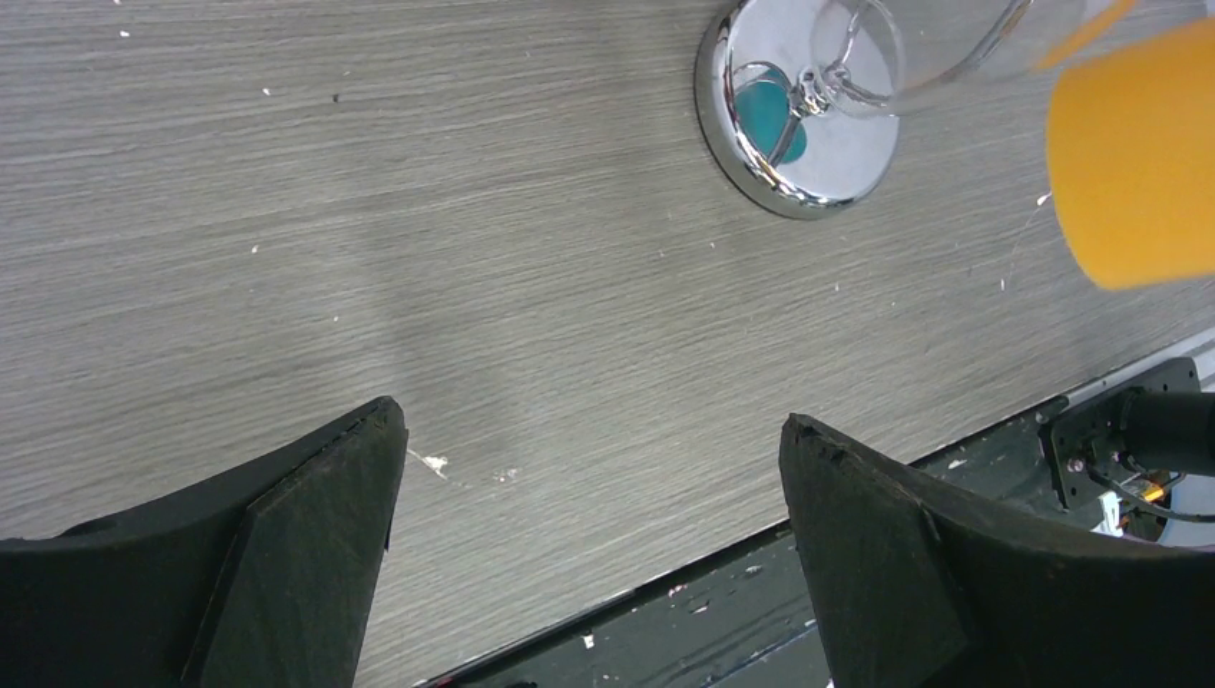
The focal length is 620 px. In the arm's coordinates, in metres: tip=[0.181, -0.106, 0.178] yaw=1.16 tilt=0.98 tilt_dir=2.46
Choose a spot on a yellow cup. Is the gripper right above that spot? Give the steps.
Yellow cup: pixel (1132, 101)
Going straight down, the gripper lands at: (470, 401)
Gap right in the picture ≈ 0.164 m
Gap up in the picture ≈ 0.096 m
Picture right, in the arm's axes = (cos(yaw), sin(yaw)) = (cos(1.16), sin(1.16)) = (0.399, 0.917)
Picture up, in the arm's axes = (-sin(yaw), cos(yaw)) = (-0.917, 0.399)
Move = gap right × picture right + gap up × picture up = 0.164 × (0.399, 0.917) + 0.096 × (-0.917, 0.399) = (-0.023, 0.189) m
Target = tip + move = (0.181, -0.106) + (-0.023, 0.189) = (0.158, 0.083) m
Distance to move = √((-0.023)² + 0.189²) = 0.190 m
Lined up (within 0.02 m)? 0.190 ≥ 0.02, so no
